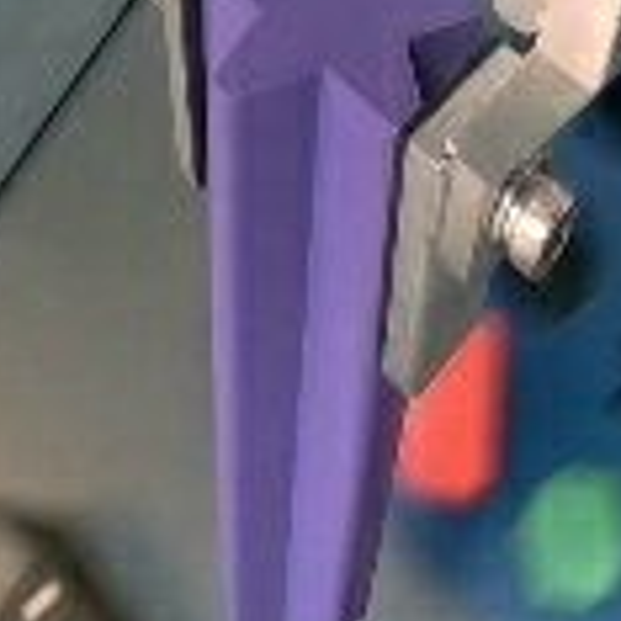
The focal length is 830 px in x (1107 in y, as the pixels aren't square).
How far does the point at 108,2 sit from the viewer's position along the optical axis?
1.735 feet

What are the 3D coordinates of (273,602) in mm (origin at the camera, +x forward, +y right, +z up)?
(204, -9, -55)

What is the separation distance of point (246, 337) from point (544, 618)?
258 mm

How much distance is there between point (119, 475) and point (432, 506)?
193 mm

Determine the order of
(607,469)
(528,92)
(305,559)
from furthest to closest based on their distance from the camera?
(607,469) → (305,559) → (528,92)

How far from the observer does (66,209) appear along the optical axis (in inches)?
20.42

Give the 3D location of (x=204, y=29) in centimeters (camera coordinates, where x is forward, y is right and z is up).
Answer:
(14.3, -1.8, 3.6)

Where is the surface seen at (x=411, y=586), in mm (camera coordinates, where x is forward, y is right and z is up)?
(423, 52, -107)

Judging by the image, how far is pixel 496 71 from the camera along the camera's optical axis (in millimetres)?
112

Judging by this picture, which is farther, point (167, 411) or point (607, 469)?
point (167, 411)

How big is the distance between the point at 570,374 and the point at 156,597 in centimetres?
24.0

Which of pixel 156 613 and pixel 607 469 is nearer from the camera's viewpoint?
pixel 607 469

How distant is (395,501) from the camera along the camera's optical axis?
1.260ft

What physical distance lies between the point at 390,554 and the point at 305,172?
32.1 centimetres

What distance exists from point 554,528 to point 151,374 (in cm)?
25.2

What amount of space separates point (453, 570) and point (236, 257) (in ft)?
0.87

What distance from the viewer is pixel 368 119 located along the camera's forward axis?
4.68 inches

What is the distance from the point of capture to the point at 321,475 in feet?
0.55

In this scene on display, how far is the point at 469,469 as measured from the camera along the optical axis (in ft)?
1.08

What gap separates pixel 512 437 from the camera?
37.8cm

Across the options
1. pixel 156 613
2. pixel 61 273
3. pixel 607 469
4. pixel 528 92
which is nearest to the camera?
pixel 528 92

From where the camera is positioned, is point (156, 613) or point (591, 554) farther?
point (156, 613)

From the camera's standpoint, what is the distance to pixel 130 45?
531 mm
